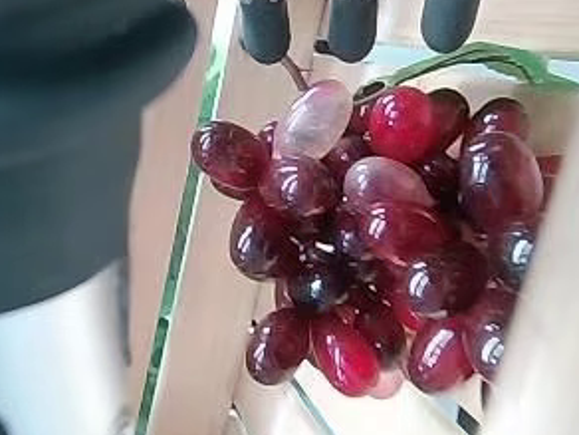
From the camera's viewpoint, the farther of the point at x=389, y=328 and the point at x=96, y=207 is the point at x=389, y=328.
From the lens, the point at x=550, y=330 is about 7.1 centimetres away.
The distance of the point at x=389, y=328 from the point at x=125, y=332 is about 12.7 centimetres.
From the viewpoint of this photo, the point at x=534, y=211 is 16.8 centimetres away.
The photo places the point at x=110, y=257 at a depth of 7.1 centimetres.
As far as I can tell, the point at x=578, y=155 is 7.0 centimetres from the camera.
In this image, the depth of the point at x=125, y=332 is roughly 8.3 centimetres.
Between the point at x=96, y=207 and the point at x=550, y=330, the distance is 5.2 centimetres.
